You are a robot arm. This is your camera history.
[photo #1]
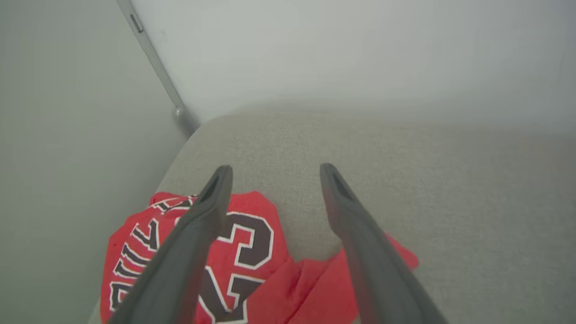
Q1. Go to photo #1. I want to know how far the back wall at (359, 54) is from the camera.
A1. 17 in

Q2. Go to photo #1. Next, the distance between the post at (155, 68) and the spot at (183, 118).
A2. 6 in

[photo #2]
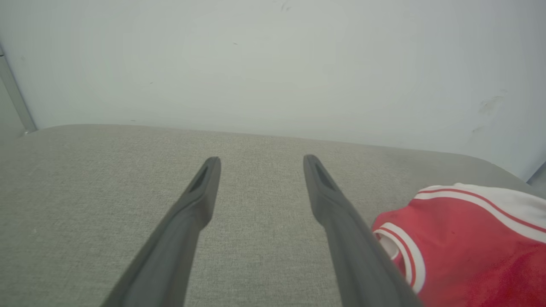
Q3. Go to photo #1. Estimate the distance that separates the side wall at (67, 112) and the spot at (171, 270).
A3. 16 in

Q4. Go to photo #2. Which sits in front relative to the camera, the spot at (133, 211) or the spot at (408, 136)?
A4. the spot at (133, 211)

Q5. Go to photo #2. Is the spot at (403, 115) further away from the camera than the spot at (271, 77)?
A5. yes

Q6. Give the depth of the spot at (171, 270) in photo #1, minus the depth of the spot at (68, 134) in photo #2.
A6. -12 in

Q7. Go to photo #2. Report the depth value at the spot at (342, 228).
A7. 3 in

